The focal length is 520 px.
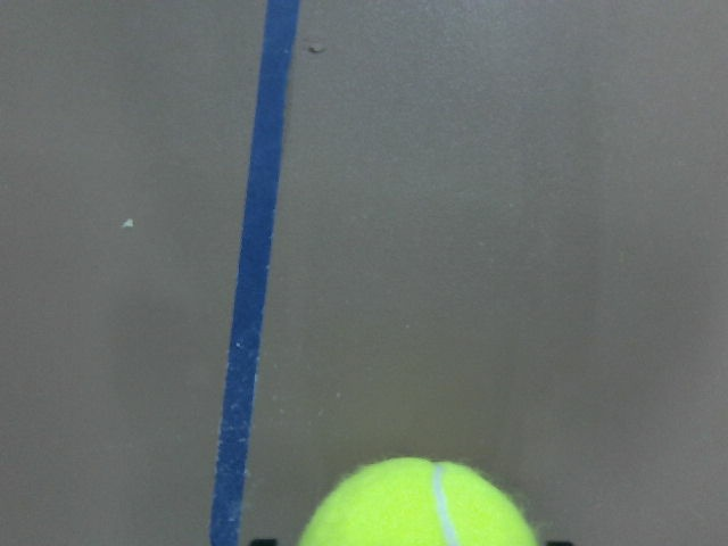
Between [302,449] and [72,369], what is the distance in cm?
8.0

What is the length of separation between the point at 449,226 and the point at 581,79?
63mm

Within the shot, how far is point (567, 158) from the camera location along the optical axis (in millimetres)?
169

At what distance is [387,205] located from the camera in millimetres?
170

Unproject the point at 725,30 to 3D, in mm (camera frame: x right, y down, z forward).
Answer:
(115, -77, 167)

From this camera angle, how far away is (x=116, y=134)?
167 mm

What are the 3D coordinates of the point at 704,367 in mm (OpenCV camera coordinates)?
(114, 33, 176)

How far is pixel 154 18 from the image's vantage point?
0.539 feet

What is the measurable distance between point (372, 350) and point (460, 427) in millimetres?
39

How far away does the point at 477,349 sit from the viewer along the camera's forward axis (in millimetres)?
174

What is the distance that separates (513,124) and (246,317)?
0.350ft

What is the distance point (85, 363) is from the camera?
173 mm

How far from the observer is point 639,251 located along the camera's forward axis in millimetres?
172

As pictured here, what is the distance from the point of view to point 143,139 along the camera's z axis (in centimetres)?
16.7

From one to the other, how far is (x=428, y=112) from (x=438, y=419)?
10.1cm

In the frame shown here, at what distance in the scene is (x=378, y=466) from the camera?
6.17 inches

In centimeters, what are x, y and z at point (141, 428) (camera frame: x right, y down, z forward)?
(-7.4, 5.2, 17.5)

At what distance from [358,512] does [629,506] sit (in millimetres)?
103
